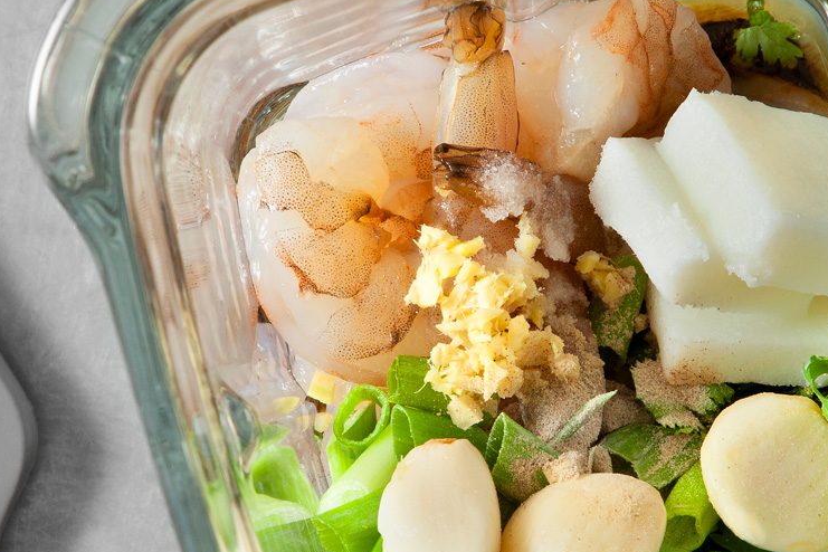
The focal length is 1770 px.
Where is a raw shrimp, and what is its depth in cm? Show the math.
Location: (343, 215)
Edge pixels: (326, 371), (363, 62)
Apparent size = √((363 - 326)² + (371 - 62)²) = 311 px
Actual size ≈ 5.0 cm
Depth = focal length × actual size / apparent size = 1770 × 5.0 / 311 = 28.5 cm
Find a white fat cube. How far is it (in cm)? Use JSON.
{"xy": [793, 200], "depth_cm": 27.0}
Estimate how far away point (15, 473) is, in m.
0.358
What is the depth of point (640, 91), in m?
0.283
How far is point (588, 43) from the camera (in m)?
0.282
